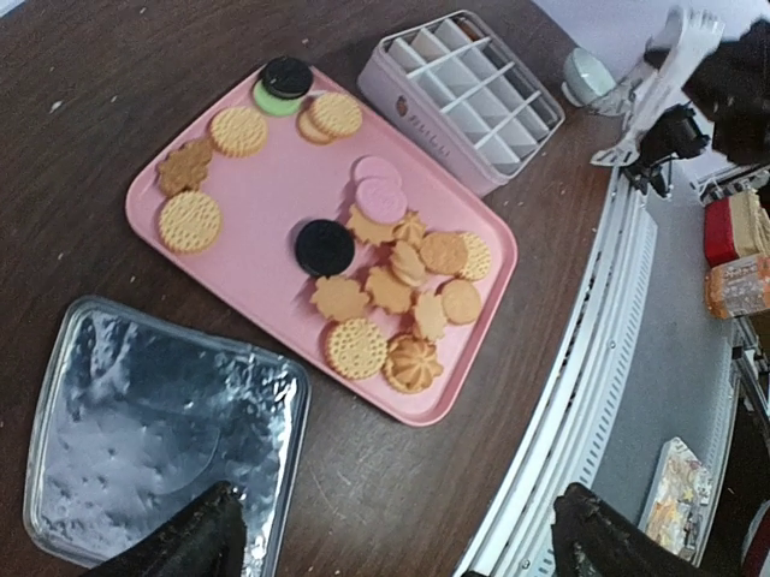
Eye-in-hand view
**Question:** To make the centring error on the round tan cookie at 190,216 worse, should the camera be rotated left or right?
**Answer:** right

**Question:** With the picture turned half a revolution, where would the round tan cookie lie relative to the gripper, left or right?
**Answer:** right

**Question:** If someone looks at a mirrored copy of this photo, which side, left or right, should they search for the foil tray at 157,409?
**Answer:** right

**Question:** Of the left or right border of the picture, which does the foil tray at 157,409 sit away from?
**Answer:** right

